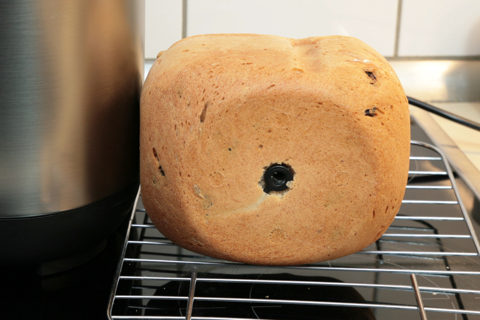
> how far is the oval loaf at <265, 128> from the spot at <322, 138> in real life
approximately 4 centimetres
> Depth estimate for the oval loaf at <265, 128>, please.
approximately 40 centimetres
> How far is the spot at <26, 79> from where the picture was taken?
approximately 37 centimetres
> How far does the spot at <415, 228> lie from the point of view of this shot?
approximately 54 centimetres
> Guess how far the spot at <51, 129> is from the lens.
approximately 39 centimetres
